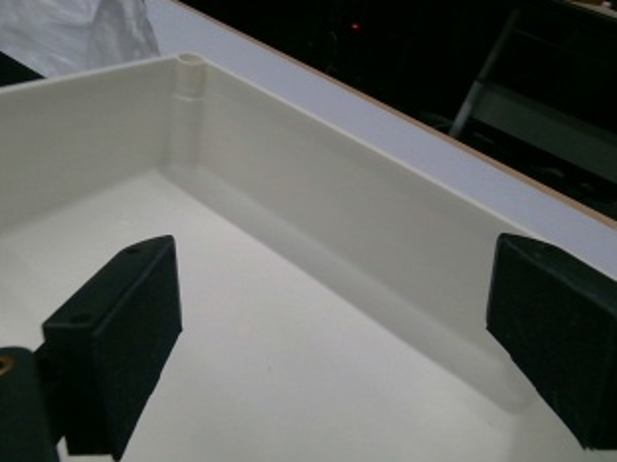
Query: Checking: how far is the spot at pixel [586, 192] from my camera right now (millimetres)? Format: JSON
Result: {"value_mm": 2178}
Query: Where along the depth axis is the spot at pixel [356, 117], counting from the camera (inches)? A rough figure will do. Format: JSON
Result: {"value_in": 18}
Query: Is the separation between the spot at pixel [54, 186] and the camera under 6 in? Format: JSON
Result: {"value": false}
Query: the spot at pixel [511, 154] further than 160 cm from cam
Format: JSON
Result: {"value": true}
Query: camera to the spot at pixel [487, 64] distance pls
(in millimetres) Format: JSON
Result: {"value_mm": 1755}
